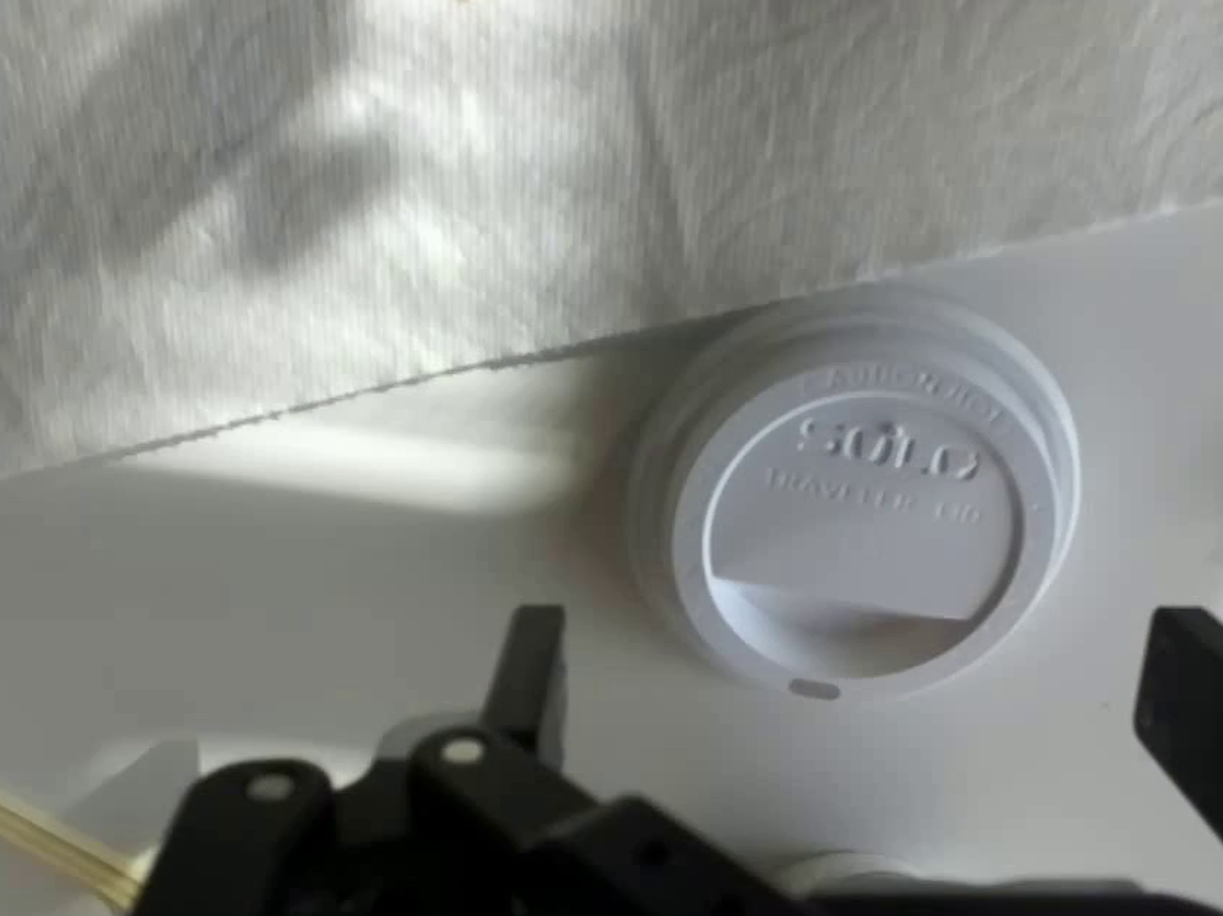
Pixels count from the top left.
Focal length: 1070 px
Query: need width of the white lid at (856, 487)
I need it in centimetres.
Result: ~8.2 centimetres.
